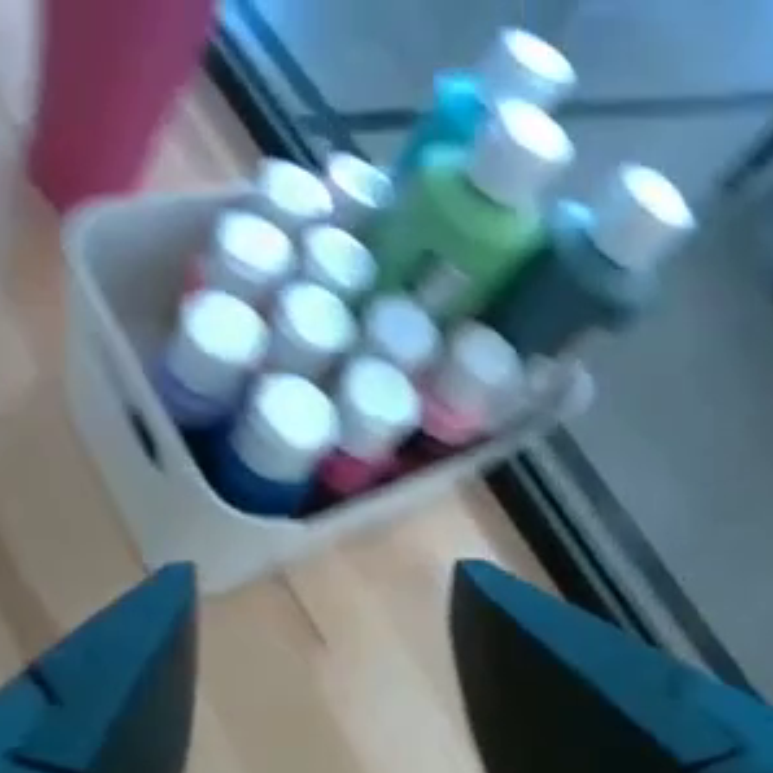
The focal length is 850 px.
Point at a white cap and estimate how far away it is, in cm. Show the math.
Pixel: (644, 219)
Edge pixels: (602, 252), (670, 184)
Size in pixels = sqrt((670 - 602)**2 + (252 - 184)**2) = 96 px
Physical size ~ 3.2 cm
Distance from the camera = focal length * physical size / size in pixels = 850 * 3.2 / 96 = 28.3 cm
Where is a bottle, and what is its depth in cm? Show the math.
Pixel: (460, 232)
Edge pixels: (414, 298), (546, 115)
Size in pixels = sqrt((546 - 414)**2 + (298 - 115)**2) = 226 px
Physical size ~ 7.3 cm
Distance from the camera = focal length * physical size / size in pixels = 850 * 7.3 / 226 = 27.5 cm
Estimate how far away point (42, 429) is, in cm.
34.5
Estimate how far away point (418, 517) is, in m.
0.393
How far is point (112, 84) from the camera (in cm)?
35.2
